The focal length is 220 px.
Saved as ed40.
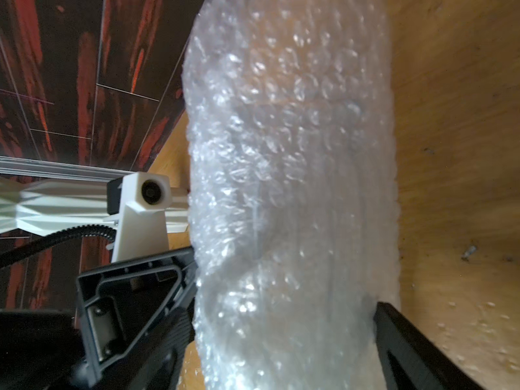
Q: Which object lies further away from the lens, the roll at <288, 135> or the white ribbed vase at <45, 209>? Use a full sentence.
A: Between the roll at <288, 135> and the white ribbed vase at <45, 209>, the one lying at greater depth is the white ribbed vase.
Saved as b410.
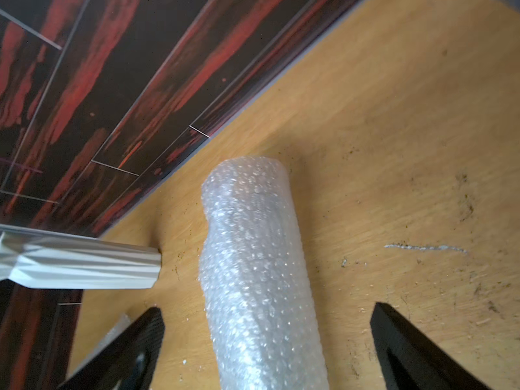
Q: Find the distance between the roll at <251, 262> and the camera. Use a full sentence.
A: The range from the camera to the roll at <251, 262> is 8.1 inches.
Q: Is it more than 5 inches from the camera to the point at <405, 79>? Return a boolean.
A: true
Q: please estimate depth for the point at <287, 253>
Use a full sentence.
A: Measured from the camera, the point at <287, 253> is 8.6 inches away.
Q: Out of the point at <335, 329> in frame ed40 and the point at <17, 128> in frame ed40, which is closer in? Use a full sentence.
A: Of the point at <335, 329> in frame ed40 and the point at <17, 128> in frame ed40, the shallower in depth is the point at <335, 329> in frame ed40.
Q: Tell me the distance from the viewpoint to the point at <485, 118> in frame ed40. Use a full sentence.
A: The distance between the lens and the point at <485, 118> in frame ed40 is 4.0 inches.
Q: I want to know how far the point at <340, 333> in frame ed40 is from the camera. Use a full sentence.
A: The point at <340, 333> in frame ed40 sits 3.2 inches from the camera.
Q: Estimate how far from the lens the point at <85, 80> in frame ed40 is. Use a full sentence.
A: Relative to the camera, the point at <85, 80> in frame ed40 sits at a depth of 17.3 inches.
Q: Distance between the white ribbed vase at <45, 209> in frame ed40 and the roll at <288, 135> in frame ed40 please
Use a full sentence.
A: The distance separating the white ribbed vase at <45, 209> in frame ed40 and the roll at <288, 135> in frame ed40 is roughly 14.8 inches.
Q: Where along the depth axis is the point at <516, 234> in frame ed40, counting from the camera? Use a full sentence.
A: Measured from the camera, the point at <516, 234> in frame ed40 is 3.6 inches away.
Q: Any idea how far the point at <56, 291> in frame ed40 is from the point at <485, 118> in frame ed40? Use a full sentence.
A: Between the point at <56, 291> in frame ed40 and the point at <485, 118> in frame ed40, the distance is 38.9 inches.
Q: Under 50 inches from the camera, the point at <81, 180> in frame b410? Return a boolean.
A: true
